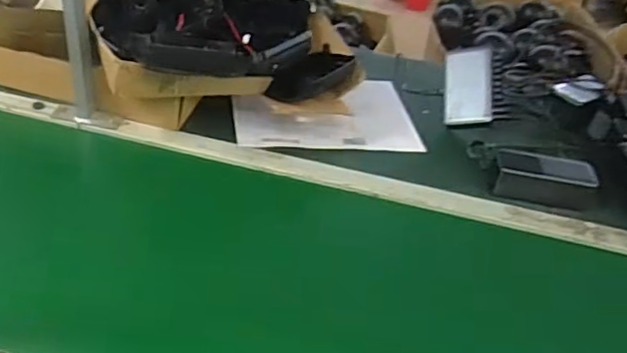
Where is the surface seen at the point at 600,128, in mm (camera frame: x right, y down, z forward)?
(493, -82, 1133)

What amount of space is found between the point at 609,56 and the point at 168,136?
161.4 centimetres

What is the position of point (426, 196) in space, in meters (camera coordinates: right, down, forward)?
(0.158, 0.028, 0.884)

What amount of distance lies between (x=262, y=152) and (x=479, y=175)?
1.049 ft

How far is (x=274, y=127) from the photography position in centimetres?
94.1

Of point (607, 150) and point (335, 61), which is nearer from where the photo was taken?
point (335, 61)

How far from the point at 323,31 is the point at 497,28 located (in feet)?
4.19

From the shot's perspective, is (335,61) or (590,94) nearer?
(335,61)

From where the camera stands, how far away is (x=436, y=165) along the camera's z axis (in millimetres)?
940

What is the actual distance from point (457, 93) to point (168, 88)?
476 millimetres

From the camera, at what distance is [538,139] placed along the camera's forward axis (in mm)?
1063

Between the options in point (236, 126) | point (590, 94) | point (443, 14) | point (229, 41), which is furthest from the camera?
point (443, 14)

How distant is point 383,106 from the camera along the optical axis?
1.02 metres

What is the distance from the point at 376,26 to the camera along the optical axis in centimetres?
226.5

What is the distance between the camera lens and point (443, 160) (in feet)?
3.10

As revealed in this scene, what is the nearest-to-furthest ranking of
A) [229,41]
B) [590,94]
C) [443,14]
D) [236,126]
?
[229,41]
[236,126]
[590,94]
[443,14]

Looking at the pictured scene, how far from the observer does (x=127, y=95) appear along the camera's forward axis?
796 millimetres

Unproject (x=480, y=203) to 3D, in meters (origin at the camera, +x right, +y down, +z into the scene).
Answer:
(0.228, 0.038, 0.877)

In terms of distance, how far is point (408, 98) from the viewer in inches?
41.63

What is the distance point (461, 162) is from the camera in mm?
946

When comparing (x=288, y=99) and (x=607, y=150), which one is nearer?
(x=288, y=99)

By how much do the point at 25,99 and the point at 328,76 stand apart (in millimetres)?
480

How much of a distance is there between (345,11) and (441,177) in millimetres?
1528
